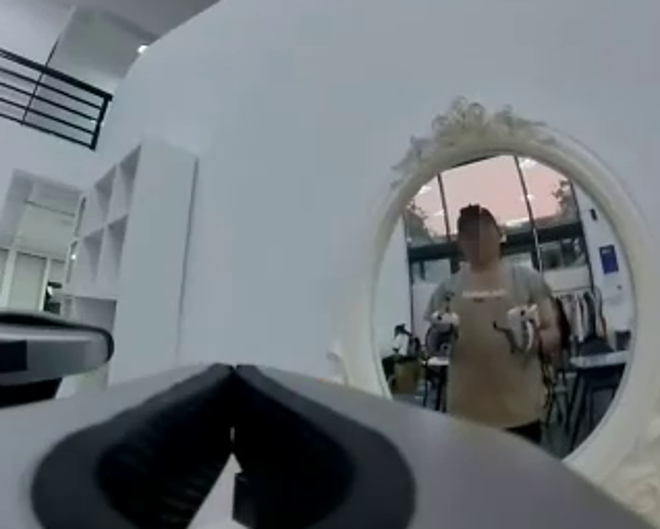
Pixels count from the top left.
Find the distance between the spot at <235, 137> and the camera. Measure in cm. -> 109.1 centimeters
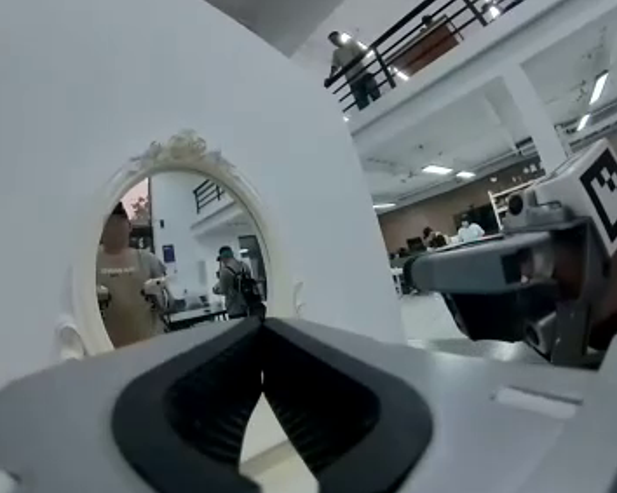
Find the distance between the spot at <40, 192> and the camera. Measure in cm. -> 40.3 centimeters
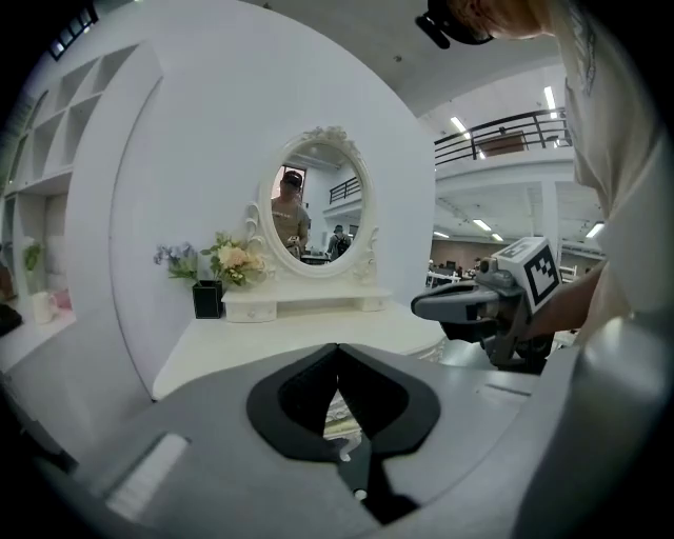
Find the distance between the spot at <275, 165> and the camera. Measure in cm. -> 56.1 centimeters
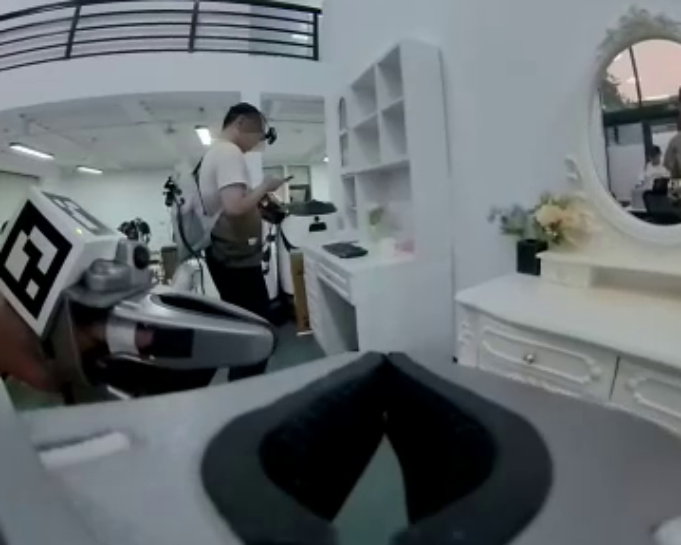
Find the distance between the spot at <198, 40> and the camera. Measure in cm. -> 261.0 centimeters
